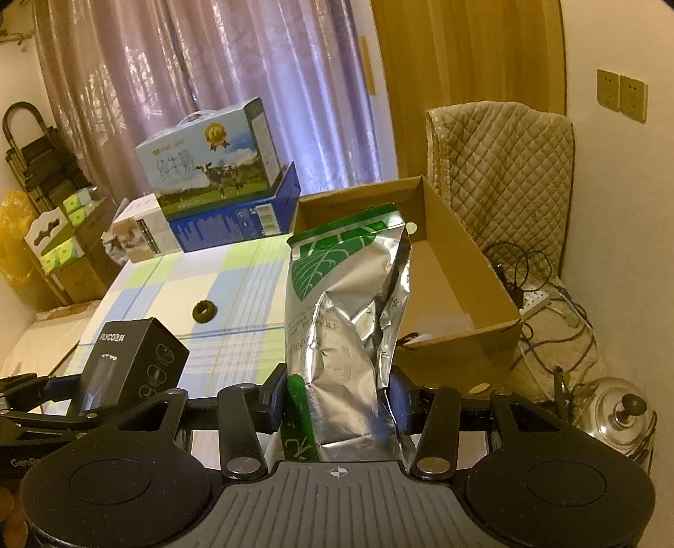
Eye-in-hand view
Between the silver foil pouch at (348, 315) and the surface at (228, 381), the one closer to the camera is the silver foil pouch at (348, 315).
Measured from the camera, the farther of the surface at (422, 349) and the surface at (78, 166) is the surface at (78, 166).
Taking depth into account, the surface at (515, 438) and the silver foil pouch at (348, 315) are three inches apart.
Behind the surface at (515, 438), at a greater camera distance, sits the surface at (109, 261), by forty-seven inches.
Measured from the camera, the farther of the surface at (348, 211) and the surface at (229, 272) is the surface at (229, 272).
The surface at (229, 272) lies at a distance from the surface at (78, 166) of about seventy-five inches.
